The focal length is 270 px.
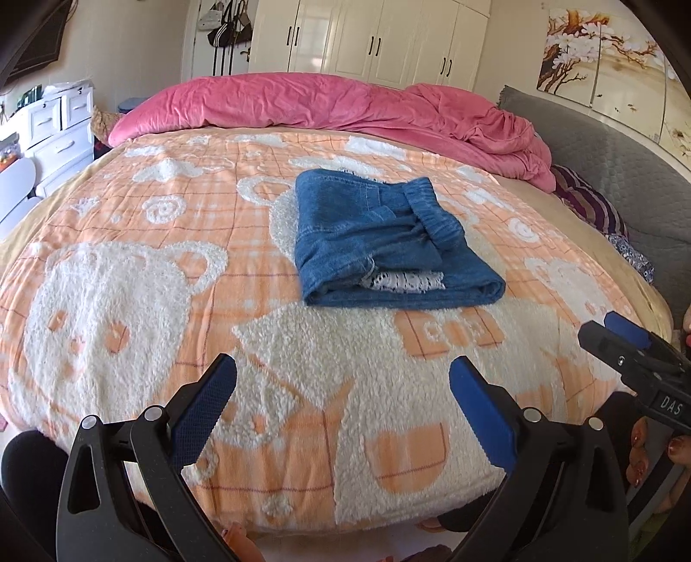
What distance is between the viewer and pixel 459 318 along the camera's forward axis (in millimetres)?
217

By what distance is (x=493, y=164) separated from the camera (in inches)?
30.51

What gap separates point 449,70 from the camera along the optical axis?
194.4cm

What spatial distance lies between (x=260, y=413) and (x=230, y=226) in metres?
0.202

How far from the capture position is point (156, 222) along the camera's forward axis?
0.250m

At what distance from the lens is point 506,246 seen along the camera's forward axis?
34.7 cm

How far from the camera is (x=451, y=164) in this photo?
617 mm

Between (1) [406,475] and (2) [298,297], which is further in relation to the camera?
(2) [298,297]

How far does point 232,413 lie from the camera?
0.442ft

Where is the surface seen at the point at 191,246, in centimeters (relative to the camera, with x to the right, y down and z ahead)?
(-14.8, -3.8, 22.9)

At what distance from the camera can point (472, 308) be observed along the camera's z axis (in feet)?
0.754

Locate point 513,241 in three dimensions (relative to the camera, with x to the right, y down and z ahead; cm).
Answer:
(27.8, -7.1, 36.5)

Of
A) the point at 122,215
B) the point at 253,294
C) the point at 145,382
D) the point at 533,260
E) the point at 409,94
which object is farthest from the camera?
the point at 409,94

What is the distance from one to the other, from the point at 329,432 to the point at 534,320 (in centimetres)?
23.9

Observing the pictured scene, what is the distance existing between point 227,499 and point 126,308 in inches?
6.28

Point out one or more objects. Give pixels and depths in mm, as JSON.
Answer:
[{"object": "bed", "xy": [129, 346], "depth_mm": 141}]

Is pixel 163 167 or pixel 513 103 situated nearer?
pixel 163 167

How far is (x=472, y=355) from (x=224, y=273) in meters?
0.214
